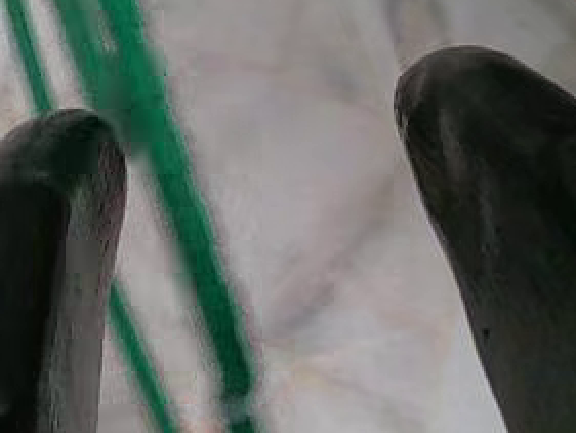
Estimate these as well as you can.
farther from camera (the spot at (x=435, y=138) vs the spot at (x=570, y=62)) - The spot at (x=570, y=62).
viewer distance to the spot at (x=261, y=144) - 90.2 cm.
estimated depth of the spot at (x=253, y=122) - 90.9 cm.
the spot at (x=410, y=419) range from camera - 82.9 cm.
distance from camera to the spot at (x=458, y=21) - 100.7 cm.
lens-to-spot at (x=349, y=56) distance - 96.2 cm.
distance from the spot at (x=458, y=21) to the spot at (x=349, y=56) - 14.7 cm.
